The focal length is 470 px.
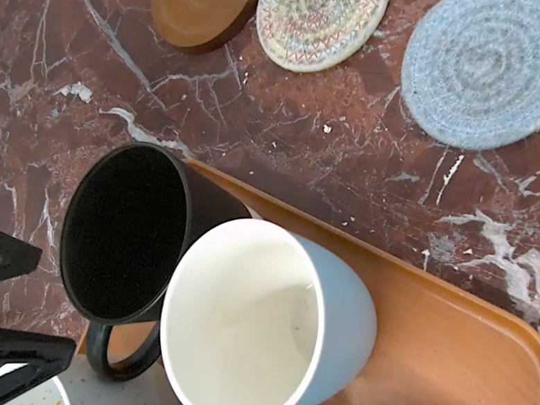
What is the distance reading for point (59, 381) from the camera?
262mm

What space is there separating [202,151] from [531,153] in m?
0.238

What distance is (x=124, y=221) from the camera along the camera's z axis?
0.295 meters

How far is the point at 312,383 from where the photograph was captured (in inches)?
7.17

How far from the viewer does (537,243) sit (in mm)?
241

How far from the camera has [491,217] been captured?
0.257 m

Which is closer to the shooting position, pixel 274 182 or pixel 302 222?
pixel 302 222

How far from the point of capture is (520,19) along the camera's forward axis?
0.266 m

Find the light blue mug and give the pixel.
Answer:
(254, 325)

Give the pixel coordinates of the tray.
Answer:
[470, 369]

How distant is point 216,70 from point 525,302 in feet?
0.920

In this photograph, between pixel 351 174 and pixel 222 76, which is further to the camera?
pixel 222 76

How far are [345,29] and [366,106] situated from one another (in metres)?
0.056

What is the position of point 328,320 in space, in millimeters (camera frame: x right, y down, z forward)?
(24, 45, 187)

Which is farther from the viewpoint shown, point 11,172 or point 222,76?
point 11,172

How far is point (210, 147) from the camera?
1.237ft

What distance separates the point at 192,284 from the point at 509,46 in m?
0.221

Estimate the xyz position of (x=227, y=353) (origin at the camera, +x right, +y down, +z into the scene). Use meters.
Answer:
(-0.019, 0.069, 0.233)

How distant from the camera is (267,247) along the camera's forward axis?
229 millimetres
